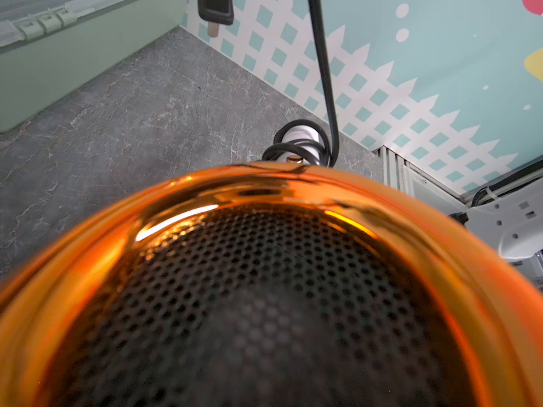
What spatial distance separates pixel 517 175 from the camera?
56.6 centimetres

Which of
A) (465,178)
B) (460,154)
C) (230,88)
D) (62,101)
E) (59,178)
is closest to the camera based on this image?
(59,178)

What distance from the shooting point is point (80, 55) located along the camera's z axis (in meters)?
0.275

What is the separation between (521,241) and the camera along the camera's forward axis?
24.8 cm

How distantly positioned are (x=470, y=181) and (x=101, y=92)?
2.735ft

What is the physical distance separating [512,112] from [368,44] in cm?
32.7

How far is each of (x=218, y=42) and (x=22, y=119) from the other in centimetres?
41.8

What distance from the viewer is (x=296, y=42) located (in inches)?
19.18

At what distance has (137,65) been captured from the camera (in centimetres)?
37.8

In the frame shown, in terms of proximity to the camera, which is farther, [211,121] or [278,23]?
[278,23]

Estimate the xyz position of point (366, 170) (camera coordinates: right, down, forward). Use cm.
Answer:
(21.8, -7.3, 52.9)

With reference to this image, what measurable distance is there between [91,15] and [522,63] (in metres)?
0.687

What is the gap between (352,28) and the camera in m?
0.443

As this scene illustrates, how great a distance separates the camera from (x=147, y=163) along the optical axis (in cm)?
30.8

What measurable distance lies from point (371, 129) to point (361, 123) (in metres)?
0.030

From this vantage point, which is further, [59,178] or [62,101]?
[62,101]

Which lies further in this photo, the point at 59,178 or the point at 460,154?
the point at 460,154

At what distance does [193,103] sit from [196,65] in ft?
0.346

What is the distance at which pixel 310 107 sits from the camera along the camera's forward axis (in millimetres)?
585

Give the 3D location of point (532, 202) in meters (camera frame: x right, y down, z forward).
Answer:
(0.270, -0.001, 0.243)

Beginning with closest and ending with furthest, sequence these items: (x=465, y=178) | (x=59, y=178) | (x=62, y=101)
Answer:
(x=59, y=178)
(x=62, y=101)
(x=465, y=178)

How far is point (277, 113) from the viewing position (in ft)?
1.586

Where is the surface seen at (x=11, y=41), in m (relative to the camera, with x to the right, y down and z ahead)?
(-0.226, -0.131, 0.187)
